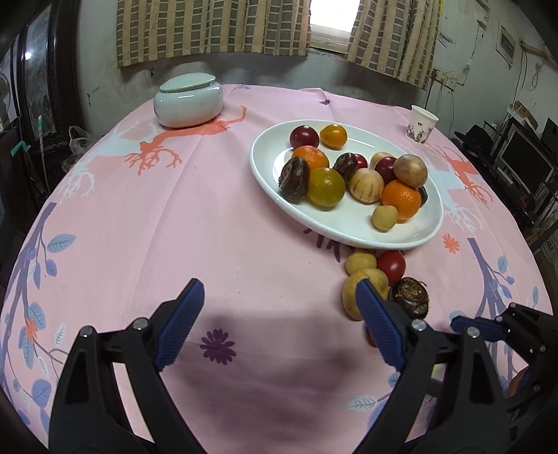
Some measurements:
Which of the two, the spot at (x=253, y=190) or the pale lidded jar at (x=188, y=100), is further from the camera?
pale lidded jar at (x=188, y=100)

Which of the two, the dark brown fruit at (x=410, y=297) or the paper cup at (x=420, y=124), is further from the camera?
paper cup

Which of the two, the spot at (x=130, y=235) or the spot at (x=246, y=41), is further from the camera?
spot at (x=246, y=41)

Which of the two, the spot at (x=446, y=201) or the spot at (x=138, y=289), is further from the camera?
spot at (x=446, y=201)

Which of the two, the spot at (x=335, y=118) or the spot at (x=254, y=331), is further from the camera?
spot at (x=335, y=118)

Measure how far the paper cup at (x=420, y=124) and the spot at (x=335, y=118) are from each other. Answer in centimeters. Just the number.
20.1

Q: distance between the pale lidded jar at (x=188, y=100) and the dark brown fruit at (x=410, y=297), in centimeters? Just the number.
40.4

